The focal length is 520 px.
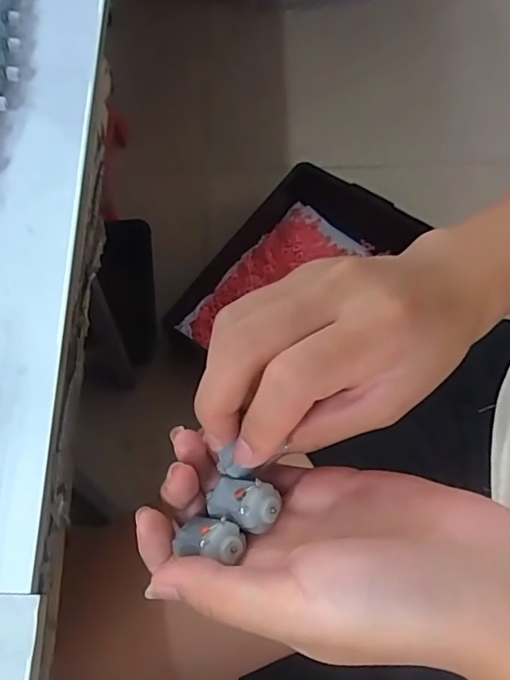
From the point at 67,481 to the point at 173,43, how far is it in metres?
1.47

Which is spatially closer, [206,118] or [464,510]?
[464,510]

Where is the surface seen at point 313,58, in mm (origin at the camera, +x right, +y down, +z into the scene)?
(160, -821, 1741)

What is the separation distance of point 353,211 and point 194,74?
0.67 meters

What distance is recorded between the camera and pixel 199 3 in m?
1.42

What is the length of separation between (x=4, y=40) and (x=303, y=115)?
1.67 meters

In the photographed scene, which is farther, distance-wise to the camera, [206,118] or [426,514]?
[206,118]

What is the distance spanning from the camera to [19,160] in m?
0.26

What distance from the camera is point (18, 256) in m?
0.23

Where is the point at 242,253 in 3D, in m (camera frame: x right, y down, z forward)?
(-0.033, -0.175, 1.163)

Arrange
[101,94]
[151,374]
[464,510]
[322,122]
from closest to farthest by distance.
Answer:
[464,510] → [101,94] → [151,374] → [322,122]

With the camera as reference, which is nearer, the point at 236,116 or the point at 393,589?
the point at 393,589

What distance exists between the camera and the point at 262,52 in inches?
64.39

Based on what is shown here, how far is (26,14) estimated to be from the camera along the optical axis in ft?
0.98

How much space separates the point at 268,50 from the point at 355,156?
0.53 meters

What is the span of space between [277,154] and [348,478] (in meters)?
1.83

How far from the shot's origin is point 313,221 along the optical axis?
1.27 metres

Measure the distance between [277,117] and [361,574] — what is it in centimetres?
179.8

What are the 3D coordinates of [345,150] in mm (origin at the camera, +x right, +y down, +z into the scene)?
(299, -640, 1991)

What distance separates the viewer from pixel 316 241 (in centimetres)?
122.2

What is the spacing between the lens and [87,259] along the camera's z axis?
253 mm

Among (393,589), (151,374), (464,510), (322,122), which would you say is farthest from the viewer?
(322,122)

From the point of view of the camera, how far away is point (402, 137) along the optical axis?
203.4 cm
